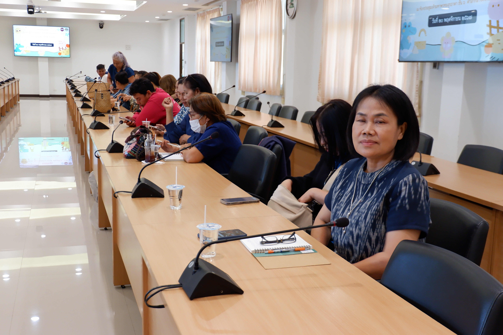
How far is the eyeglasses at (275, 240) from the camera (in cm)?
184.1
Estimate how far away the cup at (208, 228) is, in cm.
172.2
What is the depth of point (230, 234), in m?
1.90
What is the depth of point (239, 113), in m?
6.50
